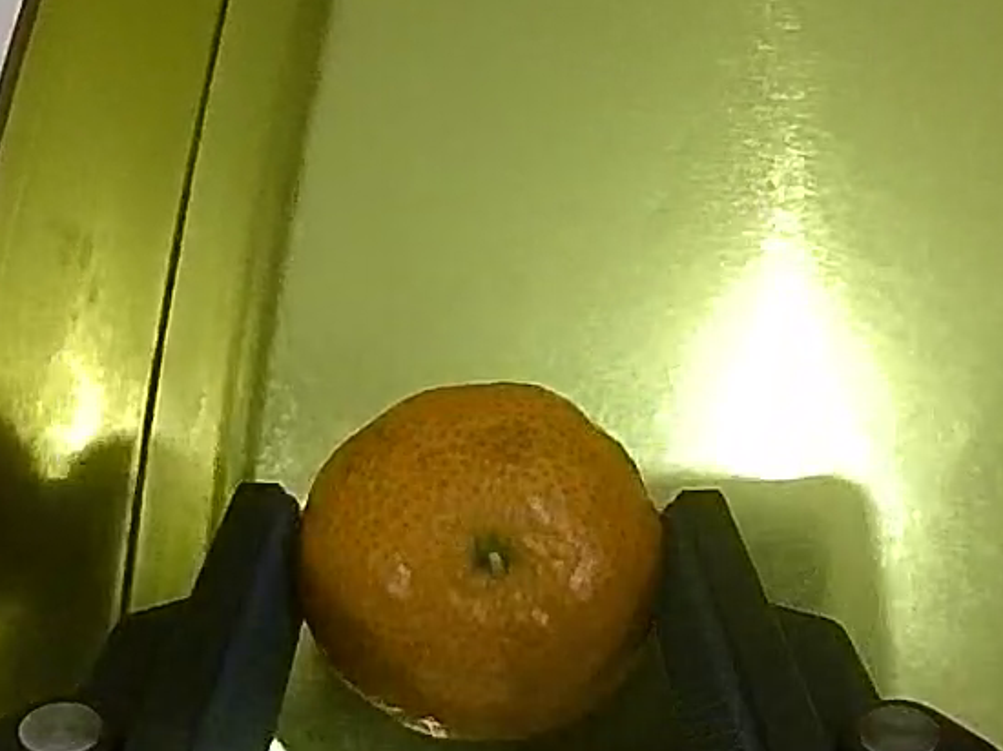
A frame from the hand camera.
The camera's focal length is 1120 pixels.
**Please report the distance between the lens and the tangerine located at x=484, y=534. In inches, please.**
It's about 4.1 inches away.

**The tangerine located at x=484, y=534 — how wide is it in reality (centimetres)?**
Close to 3.6 centimetres.

